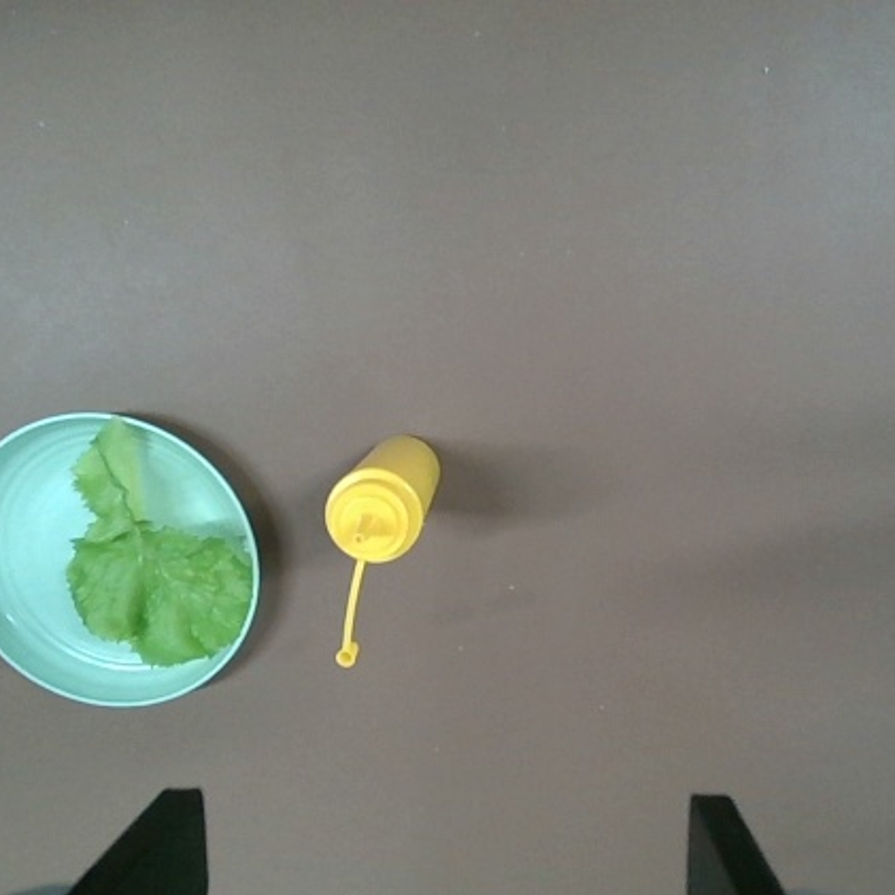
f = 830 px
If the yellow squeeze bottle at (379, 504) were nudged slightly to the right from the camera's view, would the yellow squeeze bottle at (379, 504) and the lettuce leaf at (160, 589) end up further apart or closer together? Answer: further apart
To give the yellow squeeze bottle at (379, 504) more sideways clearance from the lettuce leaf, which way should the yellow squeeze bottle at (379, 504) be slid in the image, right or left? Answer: right
